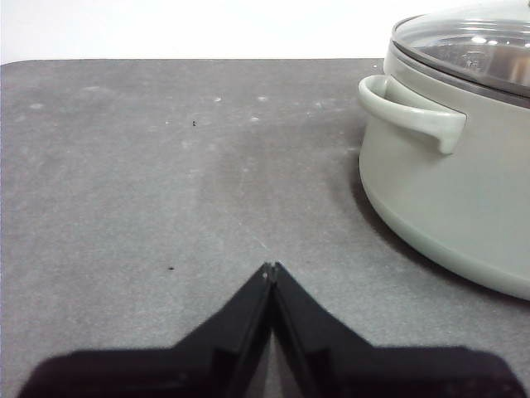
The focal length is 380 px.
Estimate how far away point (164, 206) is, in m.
0.330
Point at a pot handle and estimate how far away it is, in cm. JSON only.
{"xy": [429, 118], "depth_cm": 20.3}
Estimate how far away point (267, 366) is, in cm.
21.3
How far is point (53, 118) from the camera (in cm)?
46.9
